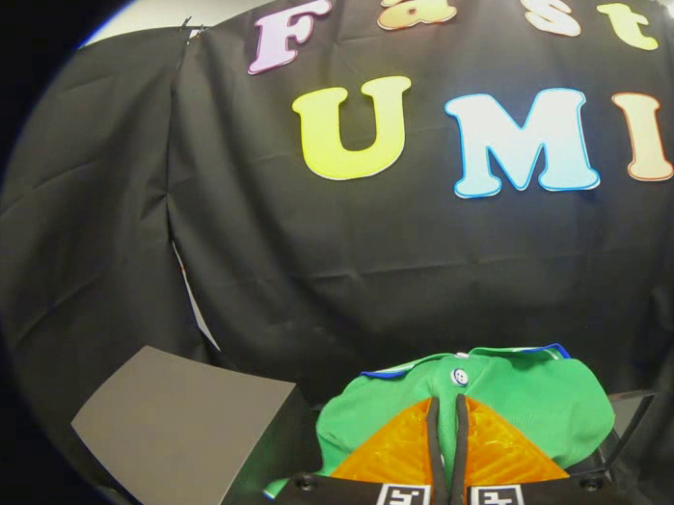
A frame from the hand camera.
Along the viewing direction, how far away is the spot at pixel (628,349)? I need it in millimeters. ~606 millimeters
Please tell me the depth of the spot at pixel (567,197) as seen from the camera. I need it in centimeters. ~57.2 centimeters
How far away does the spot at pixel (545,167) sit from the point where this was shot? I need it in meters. ~0.578 meters
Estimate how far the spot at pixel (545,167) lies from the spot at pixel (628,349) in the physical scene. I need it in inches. ~29.0 inches
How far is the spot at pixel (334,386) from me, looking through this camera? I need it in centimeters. ~98.2 centimeters
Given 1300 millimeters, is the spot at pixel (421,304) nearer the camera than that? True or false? true
